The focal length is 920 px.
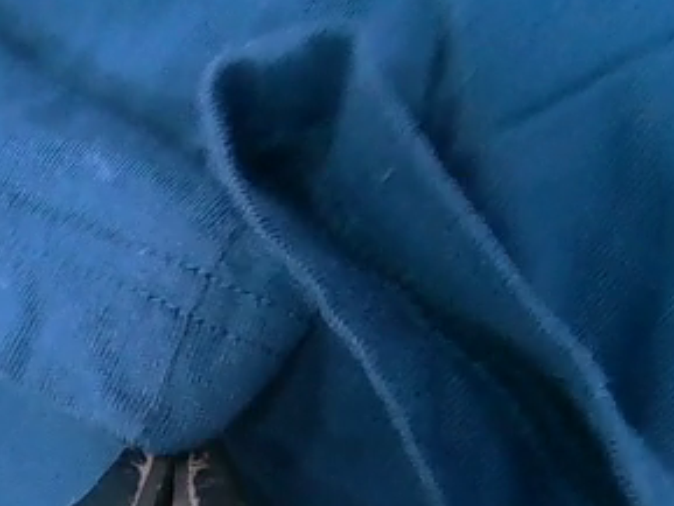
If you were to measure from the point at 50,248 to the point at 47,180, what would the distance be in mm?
11

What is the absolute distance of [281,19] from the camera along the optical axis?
0.144 meters

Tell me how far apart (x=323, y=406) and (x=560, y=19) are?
0.208ft

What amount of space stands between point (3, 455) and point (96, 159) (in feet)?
0.190

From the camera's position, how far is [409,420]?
12.0 cm

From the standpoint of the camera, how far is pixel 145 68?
149 mm

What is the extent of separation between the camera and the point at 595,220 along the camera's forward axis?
0.130 metres

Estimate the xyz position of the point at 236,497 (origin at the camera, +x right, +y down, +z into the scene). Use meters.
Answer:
(-0.012, 0.028, 0.103)

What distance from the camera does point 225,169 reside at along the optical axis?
13.0 centimetres

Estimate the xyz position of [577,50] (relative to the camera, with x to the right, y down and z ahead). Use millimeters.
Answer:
(32, -27, 132)

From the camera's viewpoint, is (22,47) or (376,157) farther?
(22,47)

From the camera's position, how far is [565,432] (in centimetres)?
12.7

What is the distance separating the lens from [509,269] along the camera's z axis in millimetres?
124

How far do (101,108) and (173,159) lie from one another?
0.059 feet

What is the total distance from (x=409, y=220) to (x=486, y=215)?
11mm

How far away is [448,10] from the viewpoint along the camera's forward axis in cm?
13.7

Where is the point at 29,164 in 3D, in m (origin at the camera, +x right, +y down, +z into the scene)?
(-0.048, -0.014, 0.141)

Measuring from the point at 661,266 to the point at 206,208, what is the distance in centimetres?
6.3

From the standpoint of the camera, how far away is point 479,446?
0.124 m

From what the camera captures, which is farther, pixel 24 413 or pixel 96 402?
pixel 24 413

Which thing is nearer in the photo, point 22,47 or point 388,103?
point 388,103
